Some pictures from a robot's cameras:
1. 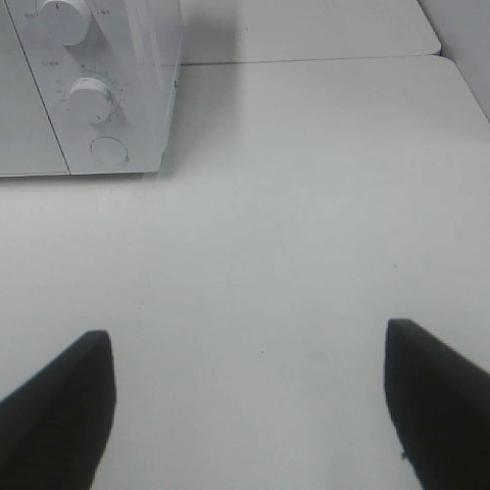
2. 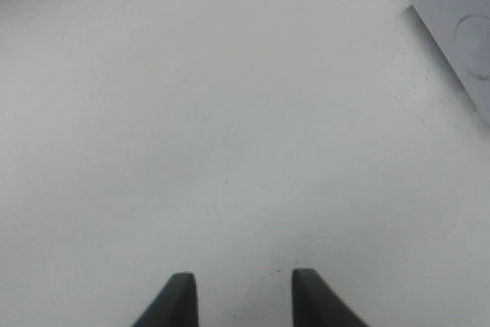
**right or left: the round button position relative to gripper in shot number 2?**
Right.

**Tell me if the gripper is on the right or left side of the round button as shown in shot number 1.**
Right.

